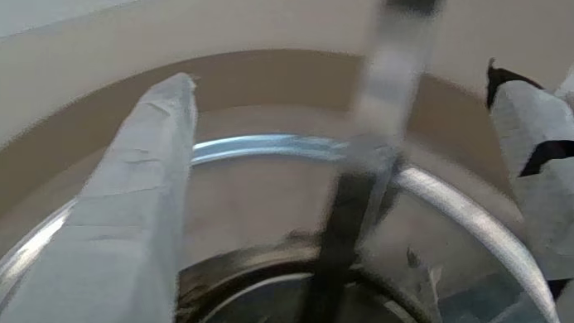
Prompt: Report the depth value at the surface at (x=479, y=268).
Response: Approximately 189 mm.

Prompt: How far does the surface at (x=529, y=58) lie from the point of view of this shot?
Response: Approximately 217 mm.

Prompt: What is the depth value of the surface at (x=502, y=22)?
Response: Approximately 224 mm.

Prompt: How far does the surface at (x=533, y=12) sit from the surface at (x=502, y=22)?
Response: Approximately 15 mm.

